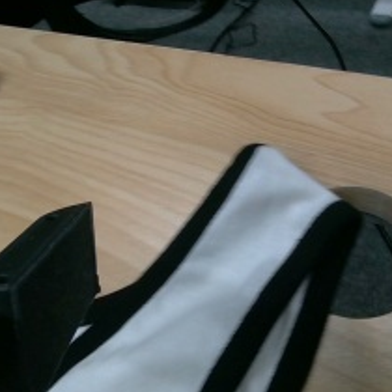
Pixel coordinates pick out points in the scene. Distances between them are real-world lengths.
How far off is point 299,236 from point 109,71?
153mm

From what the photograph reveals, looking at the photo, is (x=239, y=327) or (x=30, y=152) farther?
(x=30, y=152)

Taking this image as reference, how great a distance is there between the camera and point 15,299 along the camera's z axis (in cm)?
6.4

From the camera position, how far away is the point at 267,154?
0.150 m

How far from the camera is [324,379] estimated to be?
12.0 centimetres

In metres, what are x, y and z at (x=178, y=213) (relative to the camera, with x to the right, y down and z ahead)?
(-0.007, 0.007, 0.167)

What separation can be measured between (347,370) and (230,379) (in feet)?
0.116

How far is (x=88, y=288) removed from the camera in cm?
9.5

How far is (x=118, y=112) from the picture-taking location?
0.212 meters

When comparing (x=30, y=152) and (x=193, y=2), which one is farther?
(x=193, y=2)

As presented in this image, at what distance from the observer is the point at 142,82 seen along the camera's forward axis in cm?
22.0

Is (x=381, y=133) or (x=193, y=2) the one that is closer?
(x=381, y=133)

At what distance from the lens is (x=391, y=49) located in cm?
118.9

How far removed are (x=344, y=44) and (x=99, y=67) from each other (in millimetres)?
1208

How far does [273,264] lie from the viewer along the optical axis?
137mm

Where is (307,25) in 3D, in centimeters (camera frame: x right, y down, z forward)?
(37.2, -57.3, 134.9)
